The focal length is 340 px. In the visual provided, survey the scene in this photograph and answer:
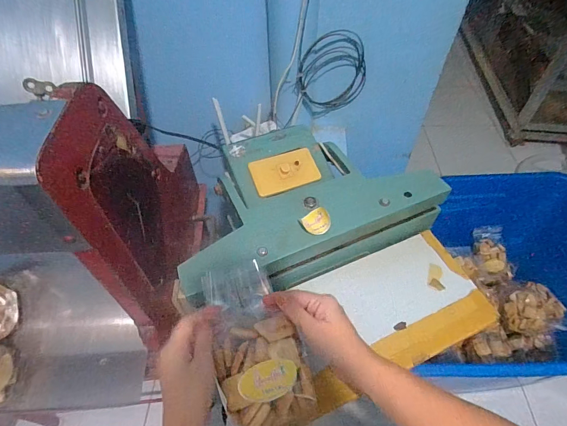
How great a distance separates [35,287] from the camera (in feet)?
2.24

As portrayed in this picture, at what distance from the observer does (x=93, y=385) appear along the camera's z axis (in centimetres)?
63.6

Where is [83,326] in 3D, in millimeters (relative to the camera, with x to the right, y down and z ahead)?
(-387, 219, 664)

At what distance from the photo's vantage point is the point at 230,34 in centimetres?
85.0

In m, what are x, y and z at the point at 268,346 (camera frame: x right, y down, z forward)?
(-0.016, 0.147, 0.379)

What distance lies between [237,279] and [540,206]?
1092 millimetres

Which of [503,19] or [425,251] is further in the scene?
[503,19]

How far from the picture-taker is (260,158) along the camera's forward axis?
61.0 centimetres

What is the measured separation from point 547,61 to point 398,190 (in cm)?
171.9

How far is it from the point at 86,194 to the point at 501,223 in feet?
4.10

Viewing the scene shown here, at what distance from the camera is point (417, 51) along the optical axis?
2.803 feet

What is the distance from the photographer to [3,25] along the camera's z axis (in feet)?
2.00

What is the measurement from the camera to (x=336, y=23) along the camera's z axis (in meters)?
0.79

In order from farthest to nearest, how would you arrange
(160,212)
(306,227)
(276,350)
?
1. (160,212)
2. (306,227)
3. (276,350)

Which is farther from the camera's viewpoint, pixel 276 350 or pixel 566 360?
pixel 566 360

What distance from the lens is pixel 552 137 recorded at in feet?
5.66

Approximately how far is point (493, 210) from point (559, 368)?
51.5 cm

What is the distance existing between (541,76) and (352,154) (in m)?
1.37

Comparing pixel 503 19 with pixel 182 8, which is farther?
pixel 503 19

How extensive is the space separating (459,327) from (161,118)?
0.91 m

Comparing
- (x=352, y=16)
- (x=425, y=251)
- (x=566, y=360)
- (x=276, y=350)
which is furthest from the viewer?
(x=566, y=360)

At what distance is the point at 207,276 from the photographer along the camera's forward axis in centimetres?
45.1

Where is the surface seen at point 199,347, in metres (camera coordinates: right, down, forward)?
(-0.094, 0.151, 0.386)
